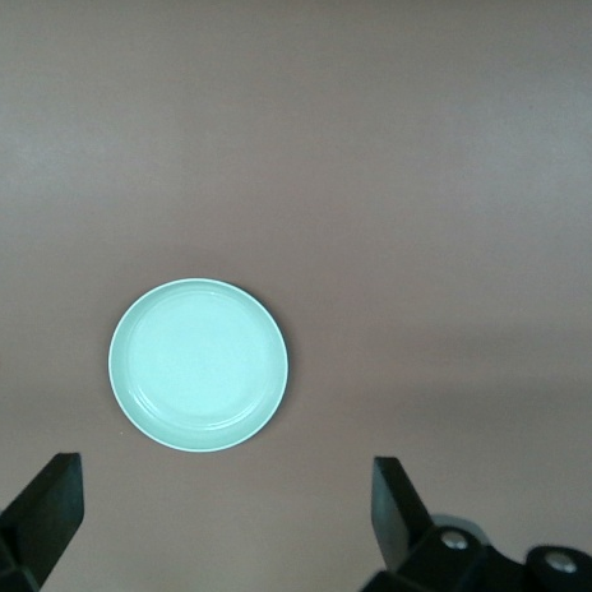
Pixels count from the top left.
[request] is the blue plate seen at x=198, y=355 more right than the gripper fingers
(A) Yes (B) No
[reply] B
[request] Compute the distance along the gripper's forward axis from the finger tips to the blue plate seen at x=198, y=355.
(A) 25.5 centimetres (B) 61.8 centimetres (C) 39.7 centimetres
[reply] C
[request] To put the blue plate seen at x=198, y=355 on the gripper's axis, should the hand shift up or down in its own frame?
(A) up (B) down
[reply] B
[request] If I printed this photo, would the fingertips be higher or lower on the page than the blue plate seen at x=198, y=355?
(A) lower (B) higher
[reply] A
